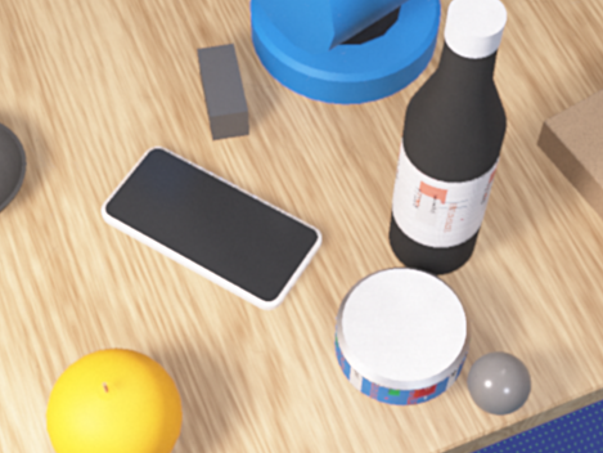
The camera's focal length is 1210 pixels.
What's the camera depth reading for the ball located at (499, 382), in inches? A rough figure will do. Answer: 29 inches.
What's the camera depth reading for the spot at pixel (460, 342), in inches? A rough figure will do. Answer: 29 inches.
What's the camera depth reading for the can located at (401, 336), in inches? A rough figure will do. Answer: 30 inches.
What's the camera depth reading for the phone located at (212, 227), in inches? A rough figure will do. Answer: 32 inches.
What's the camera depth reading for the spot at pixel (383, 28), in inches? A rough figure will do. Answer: 34 inches.
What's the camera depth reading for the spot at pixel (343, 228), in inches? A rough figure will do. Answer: 33 inches.
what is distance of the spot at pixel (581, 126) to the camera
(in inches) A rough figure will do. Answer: 33 inches.
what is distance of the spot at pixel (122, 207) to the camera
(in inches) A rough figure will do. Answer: 33 inches.
